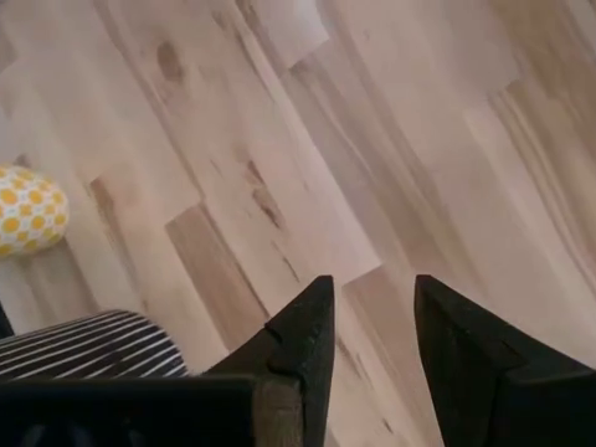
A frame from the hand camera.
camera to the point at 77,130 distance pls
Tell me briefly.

It's 33.7 cm away.

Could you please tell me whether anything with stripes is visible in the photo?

Yes, there is.

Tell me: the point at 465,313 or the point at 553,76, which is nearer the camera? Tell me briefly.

Looks like the point at 465,313.

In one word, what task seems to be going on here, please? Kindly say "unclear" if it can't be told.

Unclear

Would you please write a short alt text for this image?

Black gripper above a wood-look floor

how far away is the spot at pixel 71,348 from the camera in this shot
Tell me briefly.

The depth is 25.6 cm.

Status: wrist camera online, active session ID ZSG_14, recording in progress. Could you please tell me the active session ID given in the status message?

The active session ID is ZSG_14.

